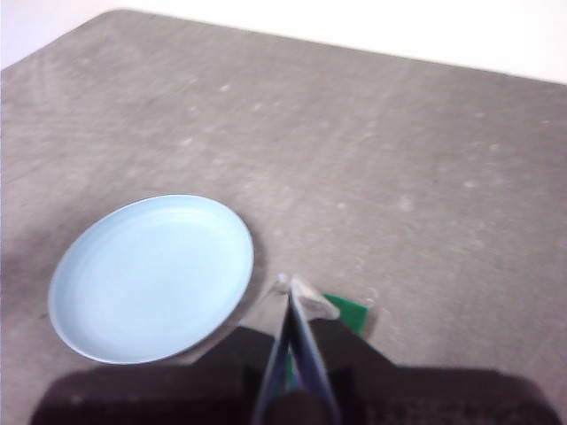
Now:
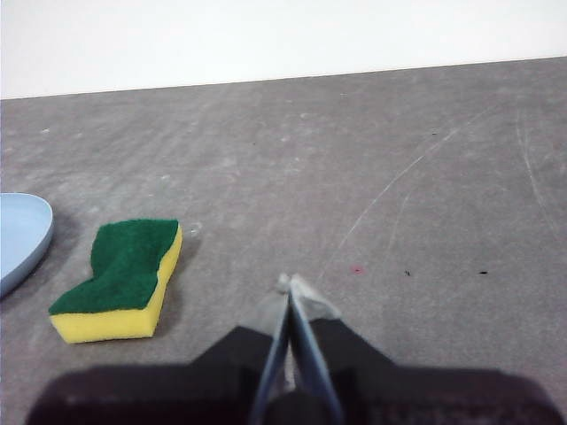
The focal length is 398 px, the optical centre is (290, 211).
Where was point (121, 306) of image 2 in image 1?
hidden
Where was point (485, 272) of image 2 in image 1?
out of view
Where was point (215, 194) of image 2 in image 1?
[392, 251]
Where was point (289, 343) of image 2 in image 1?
on the gripper
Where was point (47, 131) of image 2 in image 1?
[226, 89]
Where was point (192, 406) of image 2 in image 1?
on the gripper
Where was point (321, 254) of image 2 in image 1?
hidden
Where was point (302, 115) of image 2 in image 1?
[494, 148]
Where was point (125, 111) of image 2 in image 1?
[300, 78]
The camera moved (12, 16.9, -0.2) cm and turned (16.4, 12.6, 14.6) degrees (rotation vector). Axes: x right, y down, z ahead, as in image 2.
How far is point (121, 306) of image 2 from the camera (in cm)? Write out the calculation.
In image 1: hidden, so can't triangulate
Estimated depth: about 26.0 cm
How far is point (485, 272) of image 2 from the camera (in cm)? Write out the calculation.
In image 1: out of view, so can't triangulate
Estimated depth: about 29.3 cm
